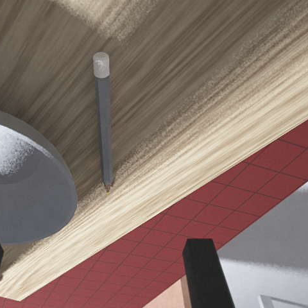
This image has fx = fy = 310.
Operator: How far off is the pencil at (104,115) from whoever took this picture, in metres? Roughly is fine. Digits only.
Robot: 0.19
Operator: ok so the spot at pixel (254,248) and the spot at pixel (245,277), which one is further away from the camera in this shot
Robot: spot at pixel (245,277)
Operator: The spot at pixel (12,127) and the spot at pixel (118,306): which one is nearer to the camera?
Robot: spot at pixel (12,127)
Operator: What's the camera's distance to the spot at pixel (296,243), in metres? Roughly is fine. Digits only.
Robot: 2.15
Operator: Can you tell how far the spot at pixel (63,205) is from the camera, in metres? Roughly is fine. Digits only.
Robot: 0.21
